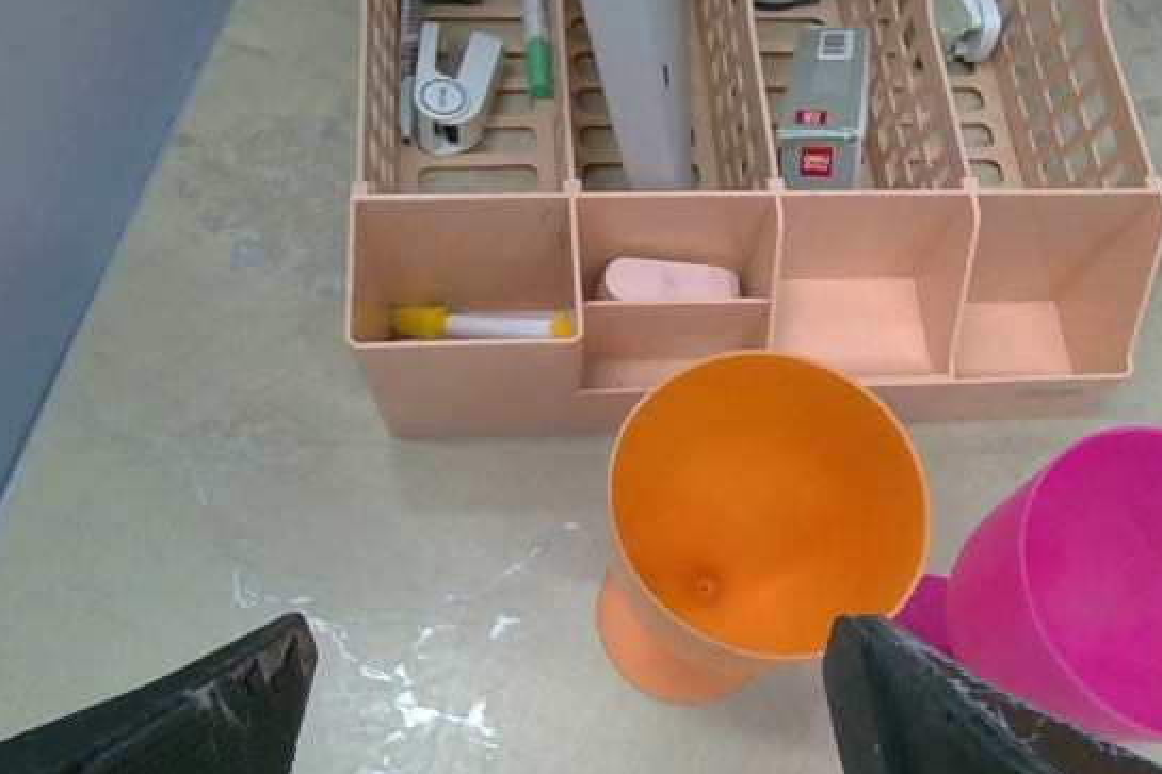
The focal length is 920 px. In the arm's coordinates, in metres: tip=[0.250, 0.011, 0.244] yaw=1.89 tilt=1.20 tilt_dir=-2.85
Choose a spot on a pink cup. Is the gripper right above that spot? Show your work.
Pink cup: pixel (1128, 604)
Where the gripper would land: (571, 751)
Error right in the image ≈ 0.176 m
Error up in the image ≈ 0.038 m
Image right, in the arm's axes = (cos(yaw), sin(yaw)) = (cos(1.89), sin(1.89)) = (-0.314, 0.949)
Image up, in the arm's axes = (-sin(yaw), cos(yaw)) = (-0.949, -0.314)
Move = error right × image right + error up × image up = 0.176 × (-0.314, 0.949) + 0.038 × (-0.949, -0.314) = (-0.091, 0.155) m
Goal = tip + move = (0.250, 0.011) + (-0.091, 0.155) = (0.159, 0.166) m
Distance to move = √((-0.091)² + 0.155²) = 0.180 m
Lined up (within 0.02 m)? 0.180 ≥ 0.02, so no
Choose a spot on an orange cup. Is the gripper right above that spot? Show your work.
Orange cup: pixel (770, 502)
Where the gripper would land: (571, 751)
Error right in the image ≈ 0.063 m
Error up in the image ≈ 0.073 m
Image right, in the arm's axes = (cos(yaw), sin(yaw)) = (cos(1.89), sin(1.89)) = (-0.314, 0.949)
Image up, in the arm's axes = (-sin(yaw), cos(yaw)) = (-0.949, -0.314)
Move = error right × image right + error up × image up = 0.063 × (-0.314, 0.949) + 0.073 × (-0.949, -0.314) = (-0.089, 0.037) m
Goal = tip + move = (0.250, 0.011) + (-0.089, 0.037) = (0.161, 0.048) m
Distance to move = √((-0.089)² + 0.037²) = 0.096 m
Lined up (within 0.02 m)? 0.096 ≥ 0.02, so no
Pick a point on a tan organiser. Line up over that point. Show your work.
Tan organiser: pixel (951, 280)
Where the gripper would land: (571, 751)
Error right in the image ≈ 0.154 m
Error up in the image ≈ 0.186 m
Image right, in the arm's axes = (cos(yaw), sin(yaw)) = (cos(1.89), sin(1.89)) = (-0.314, 0.949)
Image up, in the arm's axes = (-sin(yaw), cos(yaw)) = (-0.949, -0.314)
Move = error right × image right + error up × image up = 0.154 × (-0.314, 0.949) + 0.186 × (-0.949, -0.314) = (-0.225, 0.088) m
Goal = tip + move = (0.250, 0.011) + (-0.225, 0.088) = (0.025, 0.099) m
Distance to move = √((-0.225)² + 0.088²) = 0.242 m
Lined up before moving (within 0.02 m)? 0.242 ≥ 0.02, so no
